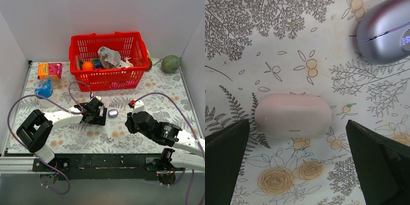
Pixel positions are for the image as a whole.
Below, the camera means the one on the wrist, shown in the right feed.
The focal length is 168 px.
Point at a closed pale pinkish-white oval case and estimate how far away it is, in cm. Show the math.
Position in the image: (293, 114)
Edges: (255, 115), (331, 115)
Size in pixels = 331 − 255 = 76 px
Actual size ≈ 6.7 cm
Distance = focal length × actual size ÷ size in pixels = 168 × 6.7 ÷ 76 = 14.8 cm
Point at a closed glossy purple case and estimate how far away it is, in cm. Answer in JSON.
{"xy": [396, 30], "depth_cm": 12.2}
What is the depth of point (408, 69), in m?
0.165
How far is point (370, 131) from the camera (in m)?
0.118
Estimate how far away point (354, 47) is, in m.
0.150
